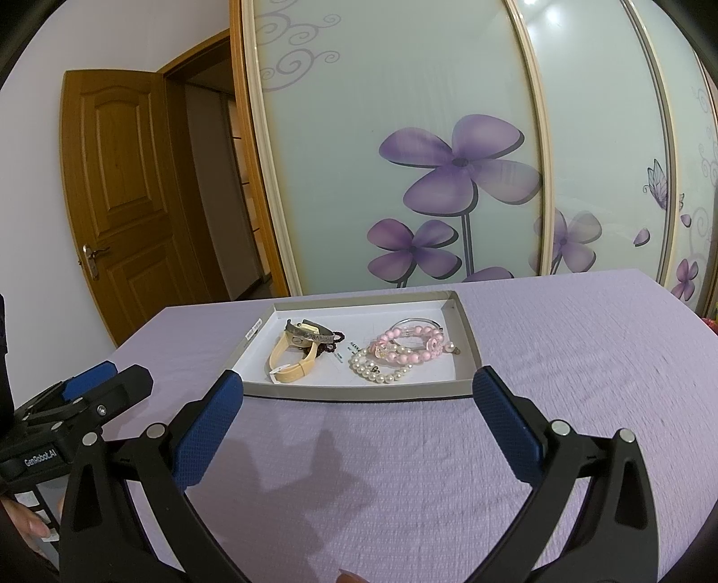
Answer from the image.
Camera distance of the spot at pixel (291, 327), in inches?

13.3 in

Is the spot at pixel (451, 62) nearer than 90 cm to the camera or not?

yes

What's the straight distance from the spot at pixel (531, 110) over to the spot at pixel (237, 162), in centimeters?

253.6 cm

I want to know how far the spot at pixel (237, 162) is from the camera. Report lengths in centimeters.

230.3 cm

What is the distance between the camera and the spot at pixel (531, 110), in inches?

21.7 in

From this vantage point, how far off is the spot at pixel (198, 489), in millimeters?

174 mm

